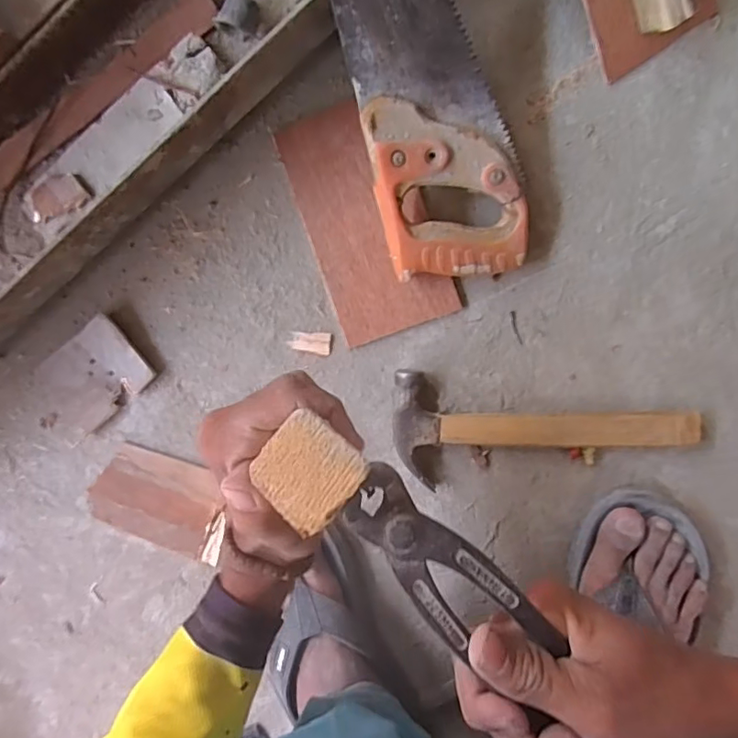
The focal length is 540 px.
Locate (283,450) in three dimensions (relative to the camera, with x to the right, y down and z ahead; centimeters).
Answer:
(-3.4, 3.2, 21.1)

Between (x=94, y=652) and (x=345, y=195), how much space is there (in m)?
0.496

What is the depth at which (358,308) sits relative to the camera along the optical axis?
18.33 inches

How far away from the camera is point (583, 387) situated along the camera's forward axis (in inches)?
18.13

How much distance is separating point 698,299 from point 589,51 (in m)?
0.220

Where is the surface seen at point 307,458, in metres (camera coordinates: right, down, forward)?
(-0.023, 0.034, 0.206)

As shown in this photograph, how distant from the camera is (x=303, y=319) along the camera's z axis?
1.559ft

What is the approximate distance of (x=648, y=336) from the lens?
45.1 centimetres

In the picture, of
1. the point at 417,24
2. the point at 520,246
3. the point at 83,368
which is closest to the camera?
the point at 417,24

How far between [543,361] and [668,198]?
0.165 meters

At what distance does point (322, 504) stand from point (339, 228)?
1.028 feet

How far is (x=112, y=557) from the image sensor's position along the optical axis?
508 millimetres

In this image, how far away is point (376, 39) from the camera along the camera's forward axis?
0.383 meters

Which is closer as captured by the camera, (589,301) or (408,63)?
(408,63)

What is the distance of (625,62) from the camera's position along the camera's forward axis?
425 millimetres

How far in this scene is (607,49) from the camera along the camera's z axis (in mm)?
420

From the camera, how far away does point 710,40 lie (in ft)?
1.405

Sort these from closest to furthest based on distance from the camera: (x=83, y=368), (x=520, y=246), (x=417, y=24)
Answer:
(x=417, y=24)
(x=520, y=246)
(x=83, y=368)

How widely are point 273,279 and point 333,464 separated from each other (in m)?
0.306

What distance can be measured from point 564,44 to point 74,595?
0.653 m

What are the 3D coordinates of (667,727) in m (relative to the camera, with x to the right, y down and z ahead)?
(0.118, 0.141, 0.212)

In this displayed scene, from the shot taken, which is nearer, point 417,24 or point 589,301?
point 417,24

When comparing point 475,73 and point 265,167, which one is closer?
point 475,73
